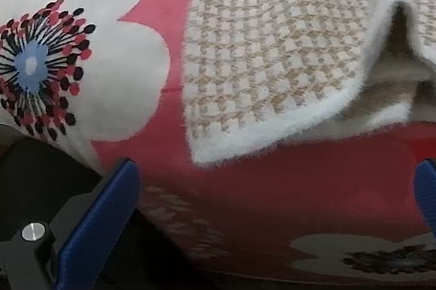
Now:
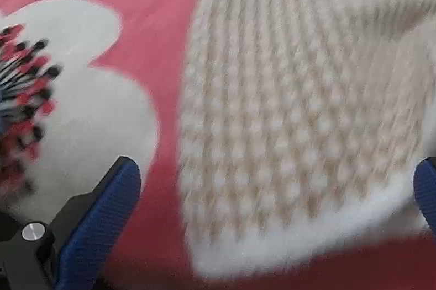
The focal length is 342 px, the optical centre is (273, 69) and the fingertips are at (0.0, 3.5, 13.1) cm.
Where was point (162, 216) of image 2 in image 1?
[171, 121]
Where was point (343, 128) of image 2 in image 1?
[305, 47]
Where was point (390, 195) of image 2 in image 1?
[341, 95]
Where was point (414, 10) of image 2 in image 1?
out of view
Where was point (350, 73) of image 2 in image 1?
[315, 8]
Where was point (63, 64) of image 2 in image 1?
[96, 23]
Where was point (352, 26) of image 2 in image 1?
out of view
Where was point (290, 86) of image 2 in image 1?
[268, 20]
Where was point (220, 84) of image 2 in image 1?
[215, 24]
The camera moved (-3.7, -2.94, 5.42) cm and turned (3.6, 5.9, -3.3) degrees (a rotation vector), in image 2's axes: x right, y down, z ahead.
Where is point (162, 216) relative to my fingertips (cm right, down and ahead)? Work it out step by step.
Same point in image 1: (171, 121)
Lens distortion: too large to triangulate
Depth ≈ 15.9 cm
Right of the camera ≈ -5.7 cm
Down from the camera ≈ 7.6 cm
Offset = (right, down, depth) − fingertips = (-5.7, 7.6, 15.9) − (0.0, 3.5, 13.1) = (-5.7, 4.1, 2.8) cm
Between the fingers? no
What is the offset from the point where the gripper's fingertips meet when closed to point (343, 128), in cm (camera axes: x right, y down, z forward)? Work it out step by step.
Same point in image 1: (305, 47)
Lens distortion: small
Corrected for the turn = (305, 47) rotated by (-3.6, -5.9, 3.3) degrees = (270, 69)
Shift in x = 270 − 343 = -73 px
Pixels from centre = 270 − 273 = -3 px
Depth = (focal length × move right − pixels from centre × move ahead) / shift = (342 × (-3.7) − (-3) × 5.42) / (-73) = (-1265.4 − (-16.26)) / (-73) = -1249.14 / (-73) = 17.1 cm
Right of the camera = (x − centre x) × depth / focal length = (343 − 273) × 17.1 / 342 = 3.5 cm
Down from the camera = (y − centre y) × depth / focal length = (128 − 69) × 17.1 / 342 = 3.0 cm
Offset = (right, down, depth) − fingertips = (3.5, 3.0, 17.1) − (0.0, 3.5, 13.1) = (3.5, -0.5, 4.0) cm
Between the fingers? no
